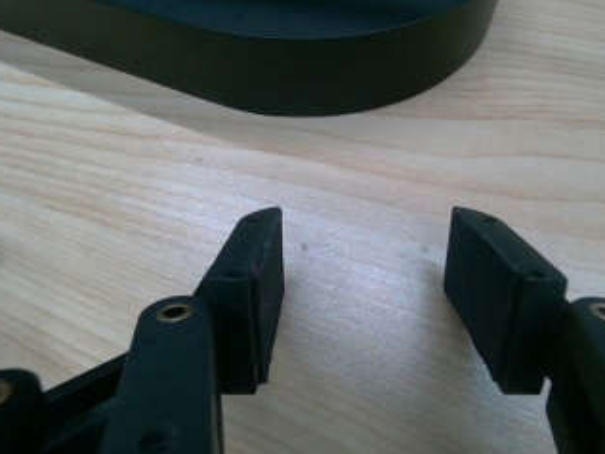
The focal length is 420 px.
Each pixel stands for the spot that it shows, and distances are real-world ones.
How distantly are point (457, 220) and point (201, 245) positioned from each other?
70mm

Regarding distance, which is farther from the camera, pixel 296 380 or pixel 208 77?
pixel 208 77

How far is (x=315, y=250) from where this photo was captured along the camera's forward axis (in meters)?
0.116

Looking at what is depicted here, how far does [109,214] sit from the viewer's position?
126mm

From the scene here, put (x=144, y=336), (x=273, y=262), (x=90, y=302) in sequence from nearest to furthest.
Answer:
1. (x=144, y=336)
2. (x=273, y=262)
3. (x=90, y=302)

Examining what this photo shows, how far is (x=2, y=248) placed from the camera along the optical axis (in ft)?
0.403

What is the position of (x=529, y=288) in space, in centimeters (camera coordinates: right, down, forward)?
(3.6, 1.0, 6.4)

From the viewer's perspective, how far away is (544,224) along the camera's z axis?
0.116 meters

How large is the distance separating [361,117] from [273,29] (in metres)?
0.054

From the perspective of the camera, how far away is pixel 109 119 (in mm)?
146

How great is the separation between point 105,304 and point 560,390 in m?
0.105

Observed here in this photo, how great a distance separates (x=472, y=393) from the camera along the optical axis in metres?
0.095

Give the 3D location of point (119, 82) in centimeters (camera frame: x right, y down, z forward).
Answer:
(-6.6, -5.2, 15.5)

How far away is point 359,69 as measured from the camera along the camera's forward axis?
0.405ft

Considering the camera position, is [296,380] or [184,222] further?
[184,222]

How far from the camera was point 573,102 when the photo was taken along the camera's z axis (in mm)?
138

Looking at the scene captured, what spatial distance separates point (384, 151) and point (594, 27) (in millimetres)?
109

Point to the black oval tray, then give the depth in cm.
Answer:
(310, 75), 12.4 cm
